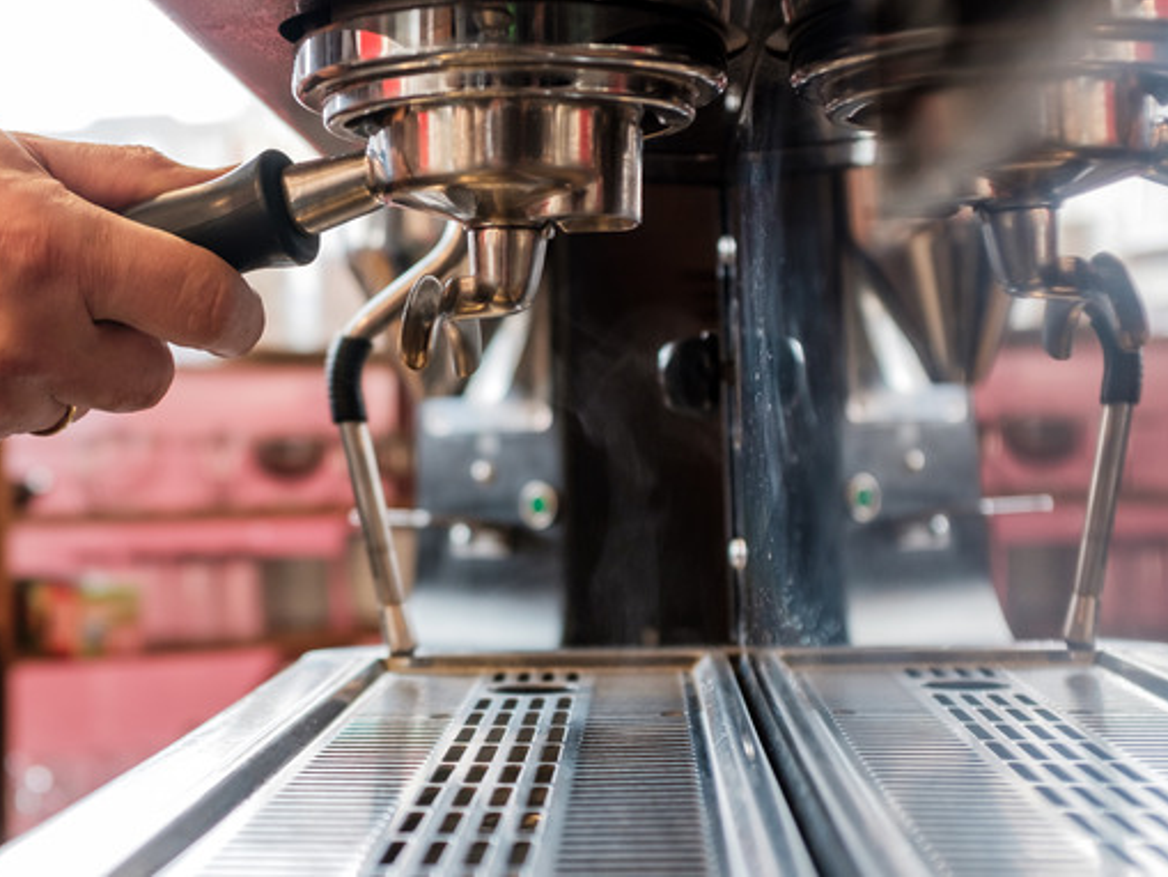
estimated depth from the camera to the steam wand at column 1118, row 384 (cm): 64.7
